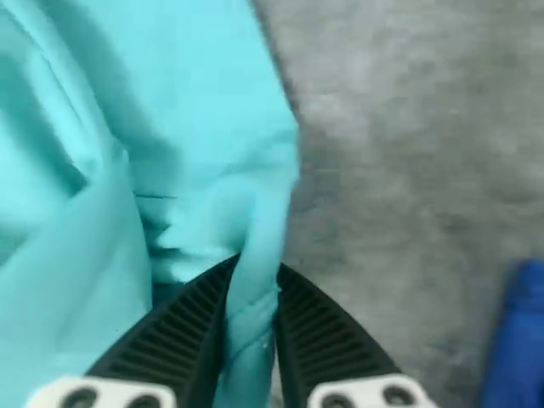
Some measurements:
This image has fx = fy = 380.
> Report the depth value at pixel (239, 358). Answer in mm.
112 millimeters
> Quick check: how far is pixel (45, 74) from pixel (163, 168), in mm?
44 millimeters
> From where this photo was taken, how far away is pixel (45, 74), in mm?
116 millimeters
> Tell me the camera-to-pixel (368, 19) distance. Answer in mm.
123 millimeters
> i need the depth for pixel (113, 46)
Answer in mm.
116 millimeters
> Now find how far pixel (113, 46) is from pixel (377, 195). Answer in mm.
99 millimeters
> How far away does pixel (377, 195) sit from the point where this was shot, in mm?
139 millimeters
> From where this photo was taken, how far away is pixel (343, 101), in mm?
129 millimeters
